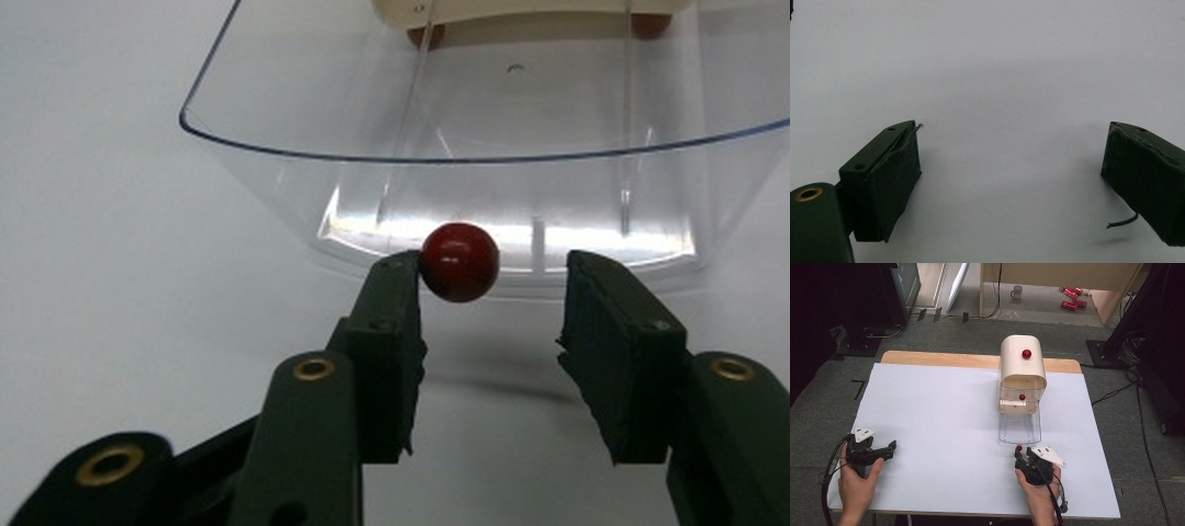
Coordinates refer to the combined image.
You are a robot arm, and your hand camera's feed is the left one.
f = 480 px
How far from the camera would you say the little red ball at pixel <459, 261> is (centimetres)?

9.0

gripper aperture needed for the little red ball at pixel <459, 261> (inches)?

0.6

